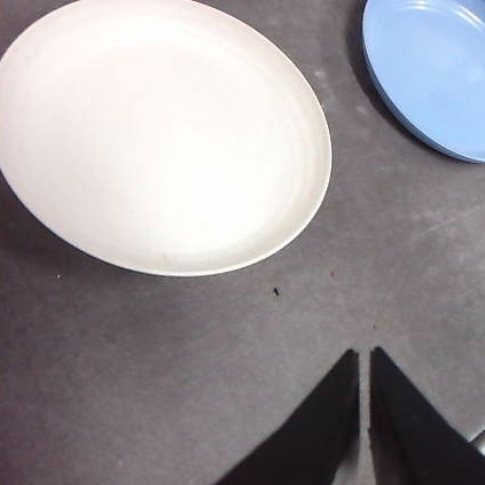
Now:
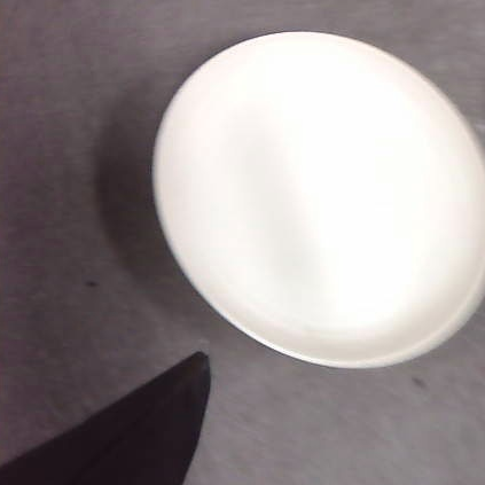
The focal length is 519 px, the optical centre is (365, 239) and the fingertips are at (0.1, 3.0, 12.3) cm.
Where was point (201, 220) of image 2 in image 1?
[44, 169]
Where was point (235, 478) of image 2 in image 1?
[106, 391]
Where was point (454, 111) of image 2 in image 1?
[287, 58]
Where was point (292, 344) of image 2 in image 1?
[144, 264]
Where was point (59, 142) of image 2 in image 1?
out of view
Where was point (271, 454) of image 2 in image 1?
[137, 365]
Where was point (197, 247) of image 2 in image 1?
[43, 192]
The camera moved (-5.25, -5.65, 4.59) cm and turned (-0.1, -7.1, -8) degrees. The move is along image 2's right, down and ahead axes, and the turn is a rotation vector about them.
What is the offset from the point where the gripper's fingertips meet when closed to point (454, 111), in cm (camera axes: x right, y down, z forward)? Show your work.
Same point in image 1: (287, 58)
Lens distortion: small
Without the rotation = (287, 58) rotated by (0.1, 7.1, 8) degrees = (377, 54)
Disparity in x = 377 − 454 = -77 px
Pixels from centre = 377 − 365 = 12 px
Depth = (focal length × move right − pixels from centre × move ahead) / disparity = (519 × (-5.25) − 12 × 4.59) / (-77) = (-2724.75 − 55.08) / (-77) = -2779.83 / (-77) = 36.1 cm
Right of the camera = (x − centre x) × depth / focal length = (454 − 365) × 36.1 / 519 = 6.2 cm
Down from the camera = (y − centre y) × depth / focal length = (111 − 239) × 36.1 / 519 = -8.9 cm
From the fingertips = (right, down, depth) − fingertips = (6.2, -8.9, 36.1) − (0.1, 3.0, 12.3) = (6.1, -11.9, 23.8) cm
Would closing now pinch that exact spot? no
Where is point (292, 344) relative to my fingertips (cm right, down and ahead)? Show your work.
Same point in image 1: (144, 264)
Lens distortion: small
Without the rotation = (144, 264) rotated by (0.1, 7.1, 8) degrees = (215, 237)
Disparity in y = 237 − 344 = -107 px
Pixels from centre = 237 − 239 = -2 px
Depth = (focal length × move down − pixels from centre × move ahead) / disparity = (519 × (-5.65) − (-2) × 4.59) / (-107) = (-2932.35 − (-9.18)) / (-107) = -2923.17 / (-107) = 27.3 cm
Right of the camera = (x − centre x) × depth / focal length = (292 − 365) × 27.3 / 519 = -3.8 cm
Down from the camera = (y − centre y) × depth / focal length = (344 − 239) × 27.3 / 519 = 5.5 cm
From the fingertips = (right, down, depth) − fingertips = (-3.8, 5.5, 27.3) − (0.1, 3.0, 12.3) = (-3.9, 2.5, 15.0) cm
Would closing now pinch that exact spot? no
